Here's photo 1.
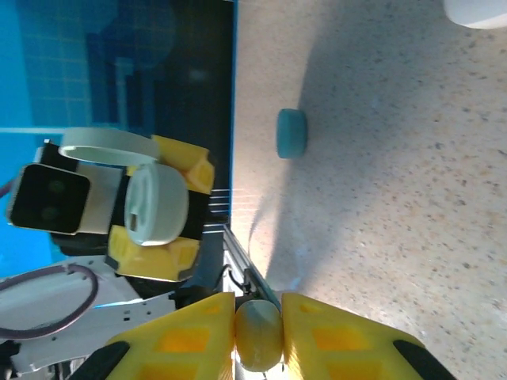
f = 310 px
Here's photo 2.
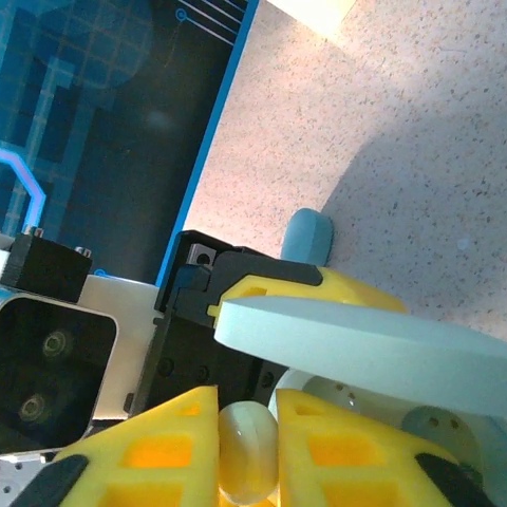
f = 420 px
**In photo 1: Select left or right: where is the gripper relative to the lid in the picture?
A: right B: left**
A

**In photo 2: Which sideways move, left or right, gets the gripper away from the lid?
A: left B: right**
A

